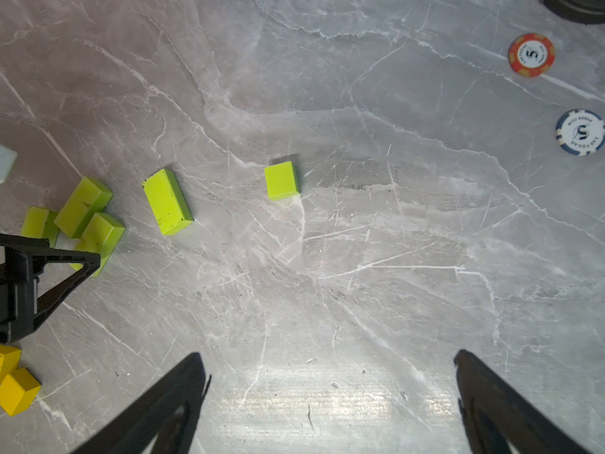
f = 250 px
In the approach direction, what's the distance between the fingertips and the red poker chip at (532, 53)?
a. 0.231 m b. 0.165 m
a. 0.231 m
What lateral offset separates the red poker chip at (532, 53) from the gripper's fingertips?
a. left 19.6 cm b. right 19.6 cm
b. right 19.6 cm
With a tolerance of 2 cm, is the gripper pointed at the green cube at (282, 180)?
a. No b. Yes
a. No
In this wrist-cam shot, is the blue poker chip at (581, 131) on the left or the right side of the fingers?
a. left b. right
b. right
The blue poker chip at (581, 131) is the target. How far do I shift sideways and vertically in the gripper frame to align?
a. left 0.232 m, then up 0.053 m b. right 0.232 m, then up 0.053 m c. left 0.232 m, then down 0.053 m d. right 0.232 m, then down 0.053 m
b. right 0.232 m, then up 0.053 m
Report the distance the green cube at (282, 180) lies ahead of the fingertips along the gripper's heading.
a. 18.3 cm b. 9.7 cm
a. 18.3 cm
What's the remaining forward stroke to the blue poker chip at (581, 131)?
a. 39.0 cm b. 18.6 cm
b. 18.6 cm
